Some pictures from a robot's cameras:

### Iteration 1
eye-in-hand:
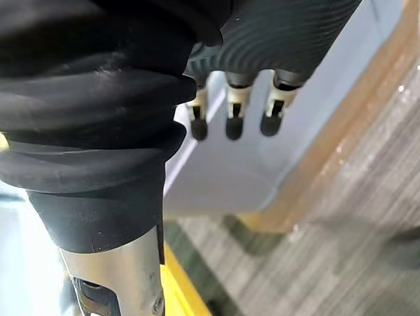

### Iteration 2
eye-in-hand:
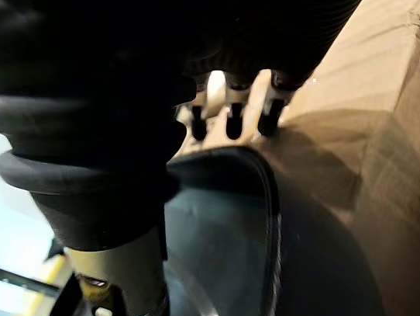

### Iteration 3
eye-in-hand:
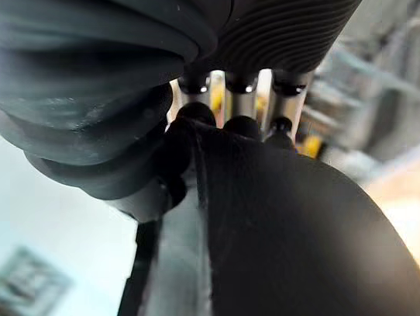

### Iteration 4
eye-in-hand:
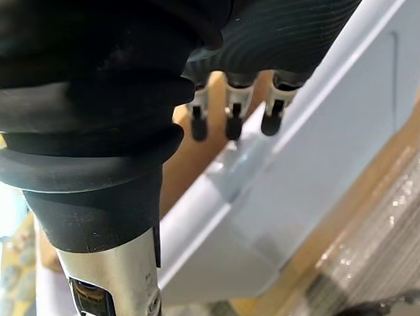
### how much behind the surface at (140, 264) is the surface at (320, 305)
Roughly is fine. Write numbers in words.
Forty-two centimetres.

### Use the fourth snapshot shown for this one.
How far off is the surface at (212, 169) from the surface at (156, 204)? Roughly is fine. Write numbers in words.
Nine centimetres.

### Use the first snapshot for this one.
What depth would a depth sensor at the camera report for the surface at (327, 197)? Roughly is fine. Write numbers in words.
Fifty-seven centimetres.

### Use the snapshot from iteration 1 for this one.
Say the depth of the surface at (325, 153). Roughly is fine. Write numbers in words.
Fifty-four centimetres.

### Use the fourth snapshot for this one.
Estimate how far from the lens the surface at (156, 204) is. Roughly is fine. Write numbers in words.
Seven centimetres.

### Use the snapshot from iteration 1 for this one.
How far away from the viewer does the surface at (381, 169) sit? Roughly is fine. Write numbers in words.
Fifty-one centimetres.

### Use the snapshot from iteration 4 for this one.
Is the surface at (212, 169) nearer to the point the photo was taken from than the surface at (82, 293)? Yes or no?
No.

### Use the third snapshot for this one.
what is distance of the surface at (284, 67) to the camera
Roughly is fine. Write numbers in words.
Nine centimetres.

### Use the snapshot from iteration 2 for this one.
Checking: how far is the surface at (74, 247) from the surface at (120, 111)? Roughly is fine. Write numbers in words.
Four centimetres.

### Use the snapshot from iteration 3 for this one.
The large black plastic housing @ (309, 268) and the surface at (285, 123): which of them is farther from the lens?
The surface at (285, 123).

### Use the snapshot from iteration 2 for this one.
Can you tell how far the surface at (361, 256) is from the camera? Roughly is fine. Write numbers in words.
Eight centimetres.

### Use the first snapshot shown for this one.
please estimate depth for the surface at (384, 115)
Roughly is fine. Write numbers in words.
Fifty-three centimetres.

